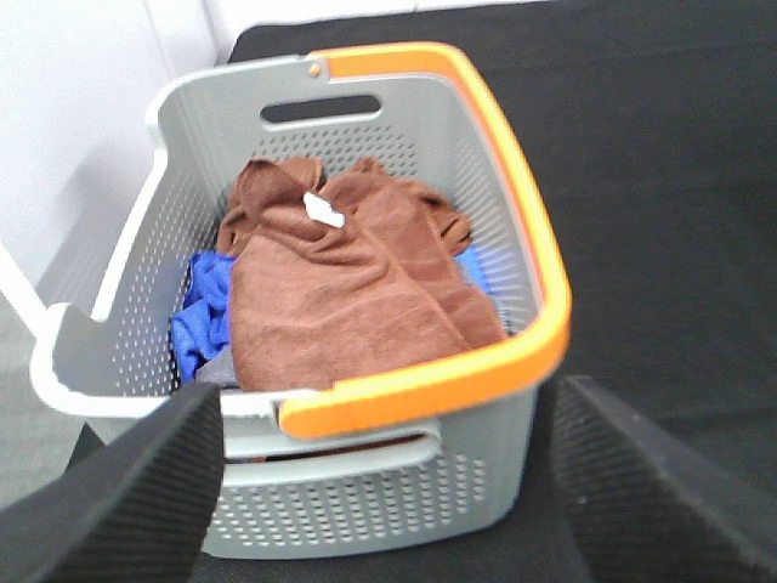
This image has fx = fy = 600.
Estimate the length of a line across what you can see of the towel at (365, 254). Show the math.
True size ~ 21.3 cm
Opposite edges: (230, 291), (469, 227)
Apparent size = sqrt((469 - 230)**2 + (291 - 227)**2) = 247 px
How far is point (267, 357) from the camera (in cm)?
40.0
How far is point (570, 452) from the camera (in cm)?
11.2
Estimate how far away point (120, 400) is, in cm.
26.9
